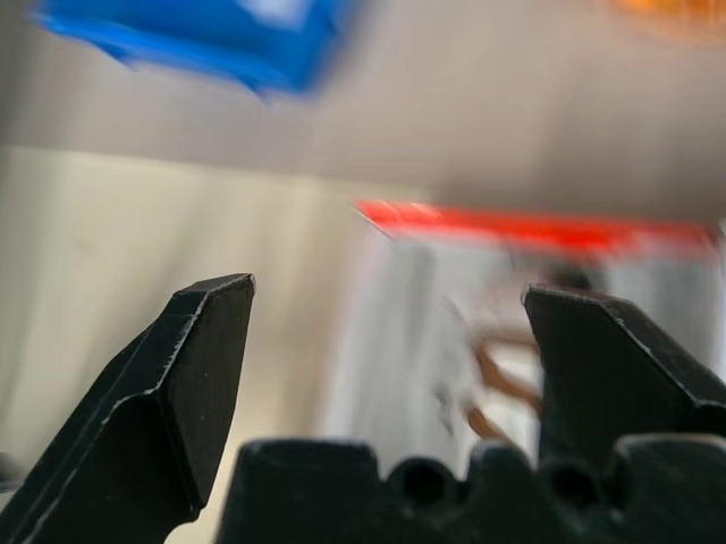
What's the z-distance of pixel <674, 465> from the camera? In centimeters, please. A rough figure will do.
The camera is 5 cm from pixel <674, 465>.

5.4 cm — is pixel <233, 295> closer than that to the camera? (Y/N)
N

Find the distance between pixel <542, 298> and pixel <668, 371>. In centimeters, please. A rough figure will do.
About 4 cm.

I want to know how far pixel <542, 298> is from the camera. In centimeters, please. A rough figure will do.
Around 10 cm.

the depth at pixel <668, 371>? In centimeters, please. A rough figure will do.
Depth: 6 cm.

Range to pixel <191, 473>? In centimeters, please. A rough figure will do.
I'd estimate 6 cm.

